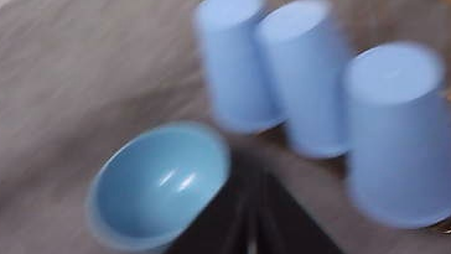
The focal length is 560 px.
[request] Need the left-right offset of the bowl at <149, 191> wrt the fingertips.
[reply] Left 9.1 centimetres
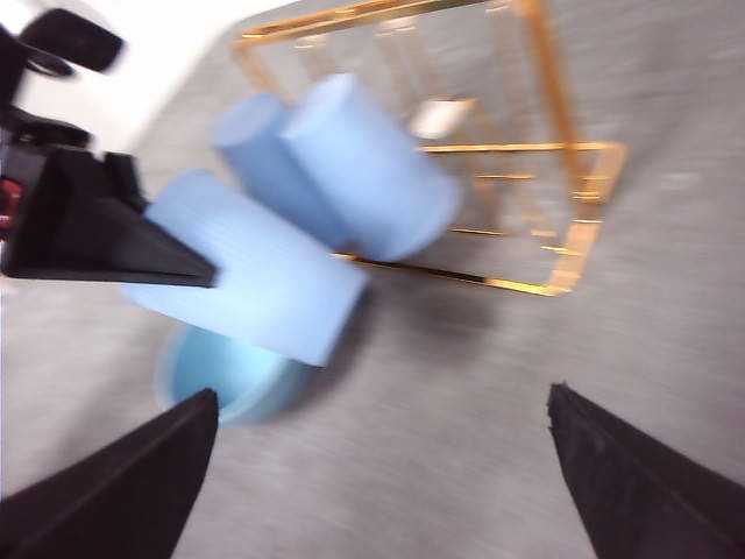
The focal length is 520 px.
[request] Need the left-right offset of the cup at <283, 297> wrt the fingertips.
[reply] Left 4.9 centimetres
